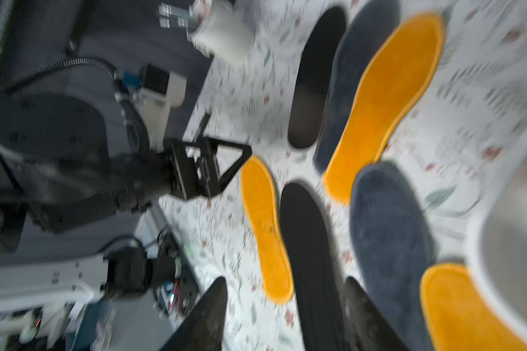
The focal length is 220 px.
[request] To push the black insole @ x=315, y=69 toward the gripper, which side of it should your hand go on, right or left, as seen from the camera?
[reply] right
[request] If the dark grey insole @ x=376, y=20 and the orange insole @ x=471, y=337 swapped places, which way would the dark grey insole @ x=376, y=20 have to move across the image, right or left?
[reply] right
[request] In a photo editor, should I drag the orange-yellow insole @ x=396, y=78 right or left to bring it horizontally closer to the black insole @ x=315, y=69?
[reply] left
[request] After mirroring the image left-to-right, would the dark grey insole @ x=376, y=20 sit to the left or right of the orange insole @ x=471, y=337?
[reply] right
